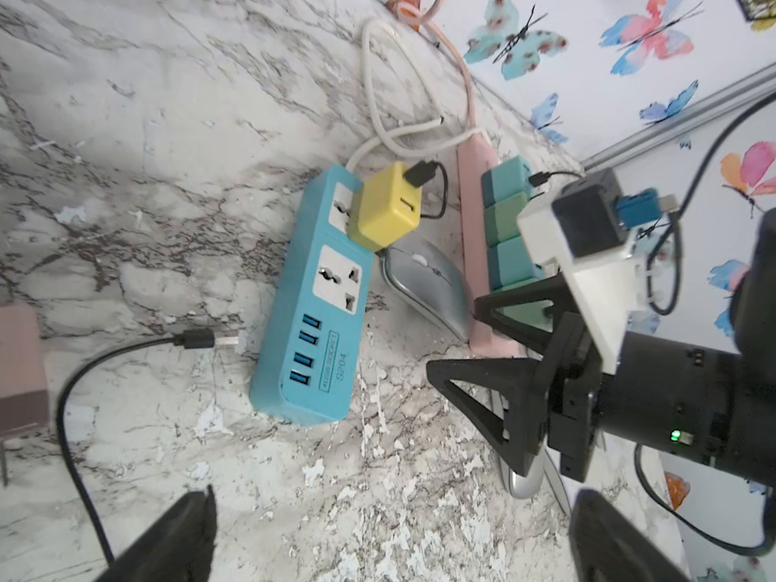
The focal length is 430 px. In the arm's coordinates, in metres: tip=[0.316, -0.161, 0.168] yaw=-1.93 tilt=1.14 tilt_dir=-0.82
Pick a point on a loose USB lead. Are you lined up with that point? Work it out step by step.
Loose USB lead: at (205, 340)
Where the gripper would land if lowered straight down: (147, 506)
Error right in the image ≈ 0.007 m
Error up in the image ≈ 0.071 m
Image right, in the arm's axes = (cos(yaw), sin(yaw)) = (cos(-1.93), sin(-1.93)) = (-0.352, -0.936)
Image up, in the arm's axes = (-sin(yaw), cos(yaw)) = (0.936, -0.352)
Move = error right × image right + error up × image up = 0.007 × (-0.352, -0.936) + 0.071 × (0.936, -0.352) = (0.064, -0.032) m
Target = tip + move = (0.316, -0.161) + (0.064, -0.032) = (0.380, -0.193) m
Distance to move = √(0.064² + (-0.032)²) = 0.072 m
Lined up (within 0.02 m)? 0.072 ≥ 0.02, so no
